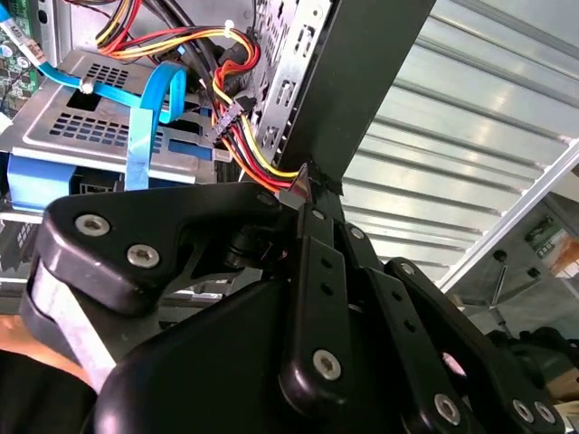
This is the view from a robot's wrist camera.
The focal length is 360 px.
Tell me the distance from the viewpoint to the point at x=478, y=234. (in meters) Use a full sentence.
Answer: From the lens, the point at x=478, y=234 is about 0.521 meters away.
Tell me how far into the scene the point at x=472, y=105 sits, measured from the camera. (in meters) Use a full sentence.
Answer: The camera sees the point at x=472, y=105 at a depth of 0.368 meters.
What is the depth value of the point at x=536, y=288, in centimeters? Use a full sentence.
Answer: The distance between the lens and the point at x=536, y=288 is 219.7 centimeters.
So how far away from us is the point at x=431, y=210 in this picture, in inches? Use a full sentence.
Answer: The point at x=431, y=210 appears at a camera distance of 18.5 inches.
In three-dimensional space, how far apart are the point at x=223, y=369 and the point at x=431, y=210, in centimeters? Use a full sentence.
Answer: In the real scene, the point at x=223, y=369 and the point at x=431, y=210 are separated by 45.5 centimeters, point to point.
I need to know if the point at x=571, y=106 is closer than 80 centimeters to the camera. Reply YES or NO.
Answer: YES.
